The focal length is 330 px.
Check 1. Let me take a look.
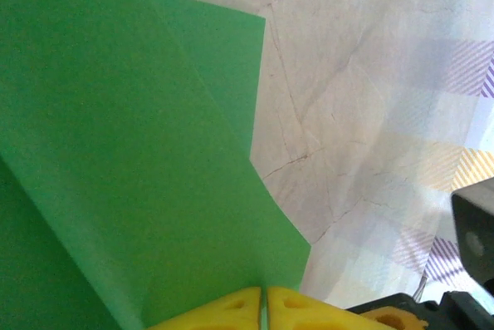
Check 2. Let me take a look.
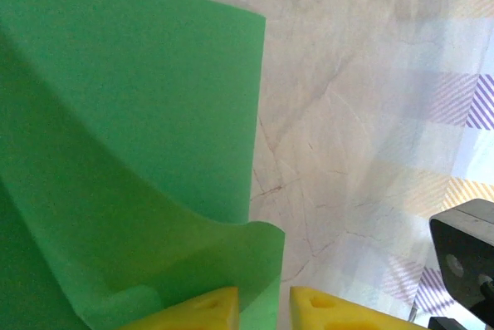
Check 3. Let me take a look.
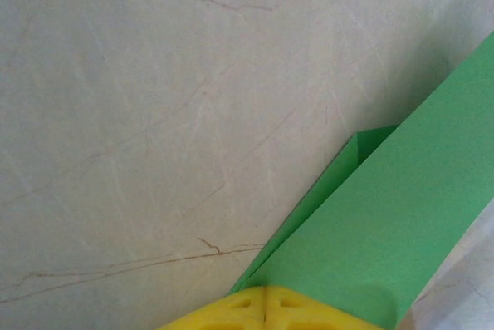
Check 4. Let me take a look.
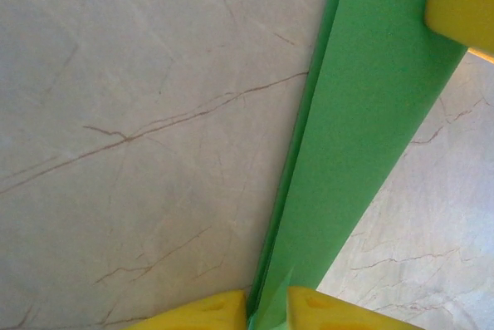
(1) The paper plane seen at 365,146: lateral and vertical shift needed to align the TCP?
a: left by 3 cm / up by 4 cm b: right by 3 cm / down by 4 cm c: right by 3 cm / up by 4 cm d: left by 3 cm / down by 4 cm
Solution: c
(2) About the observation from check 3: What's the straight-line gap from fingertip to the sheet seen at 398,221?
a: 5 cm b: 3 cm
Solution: a
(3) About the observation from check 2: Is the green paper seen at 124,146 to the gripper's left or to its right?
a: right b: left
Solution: b
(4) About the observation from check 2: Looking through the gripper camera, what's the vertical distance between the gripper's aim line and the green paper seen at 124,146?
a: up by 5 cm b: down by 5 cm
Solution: a
